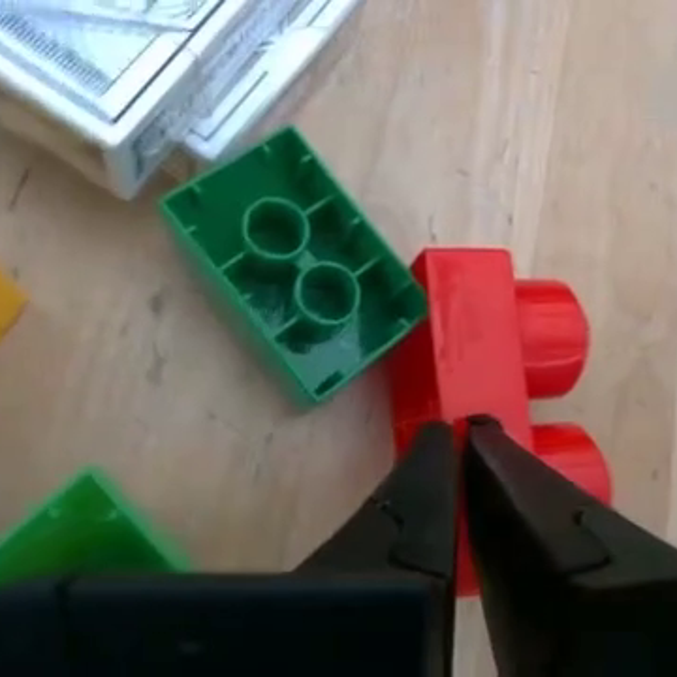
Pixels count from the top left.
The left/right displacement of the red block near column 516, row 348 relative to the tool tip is 1 centimetre to the right.
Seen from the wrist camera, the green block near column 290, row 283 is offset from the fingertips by 3 centimetres to the left.
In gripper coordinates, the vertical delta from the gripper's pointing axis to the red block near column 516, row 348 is 2 centimetres up.
